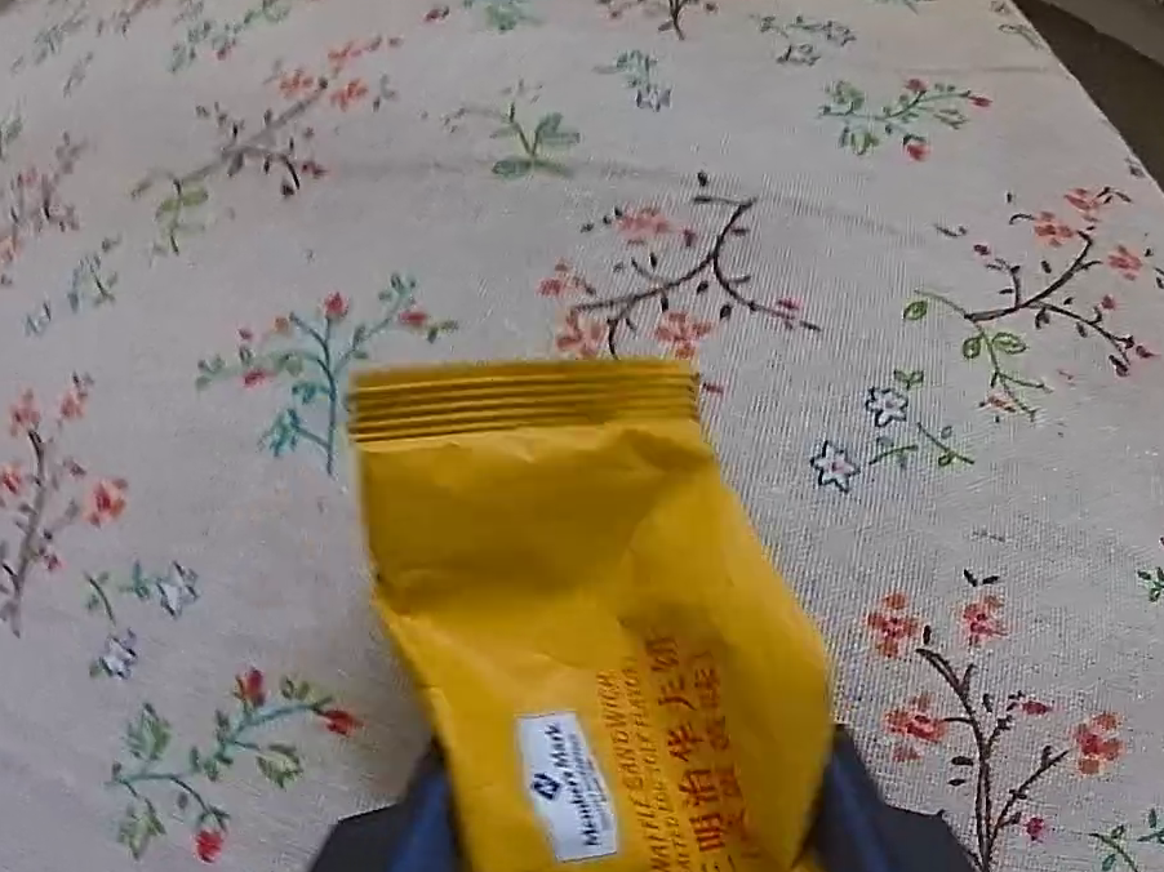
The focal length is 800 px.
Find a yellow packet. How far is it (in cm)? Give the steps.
Position in the image: (605, 717)
Endpoints: (447, 767), (832, 711)
Size in pixels = sqrt((832 - 447)**2 + (767 - 711)**2) = 389 px
Actual size ~ 5.4 cm
Distance from the camera = focal length * actual size / size in pixels = 800 * 5.4 / 389 = 11.1 cm
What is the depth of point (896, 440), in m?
0.147
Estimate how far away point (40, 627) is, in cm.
13.4
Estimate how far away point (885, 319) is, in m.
0.157
